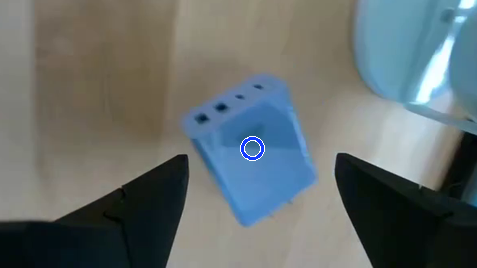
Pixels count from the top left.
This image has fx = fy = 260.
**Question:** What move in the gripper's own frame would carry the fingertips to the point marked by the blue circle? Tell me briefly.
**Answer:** 0.005m to the left, 0.006m up and 0.004m forward in the hand's frame.

